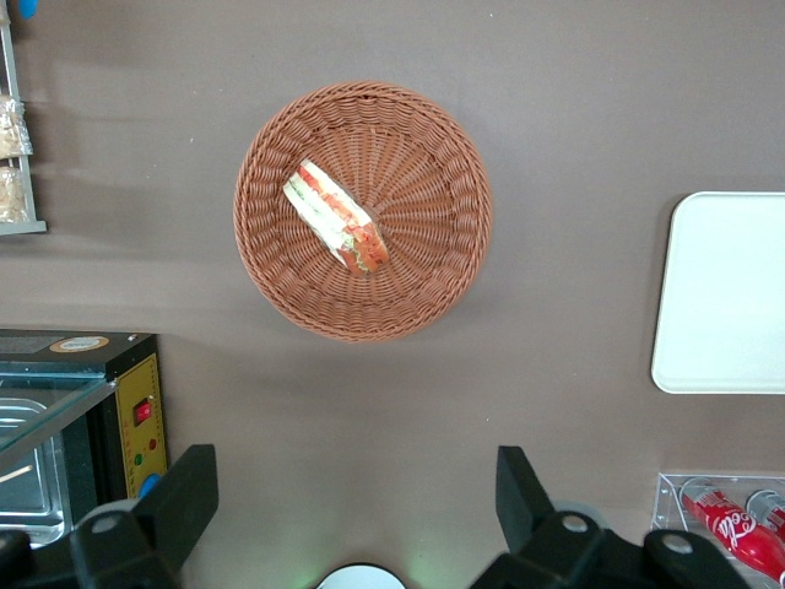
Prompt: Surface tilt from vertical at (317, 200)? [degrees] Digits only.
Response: 41

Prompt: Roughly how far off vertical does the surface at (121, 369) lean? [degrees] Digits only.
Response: 2

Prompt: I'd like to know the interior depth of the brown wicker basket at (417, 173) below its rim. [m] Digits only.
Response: 0.048

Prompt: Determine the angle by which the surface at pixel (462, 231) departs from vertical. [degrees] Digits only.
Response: 34

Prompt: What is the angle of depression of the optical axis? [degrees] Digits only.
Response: 78

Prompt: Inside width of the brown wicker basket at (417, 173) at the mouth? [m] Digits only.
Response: 0.274

